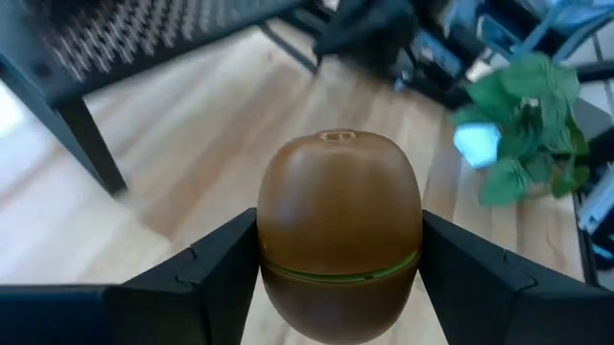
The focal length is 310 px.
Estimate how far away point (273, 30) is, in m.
0.488
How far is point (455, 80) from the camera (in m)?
0.264
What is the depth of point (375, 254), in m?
0.079
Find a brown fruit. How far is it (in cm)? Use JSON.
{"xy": [340, 210], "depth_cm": 7.8}
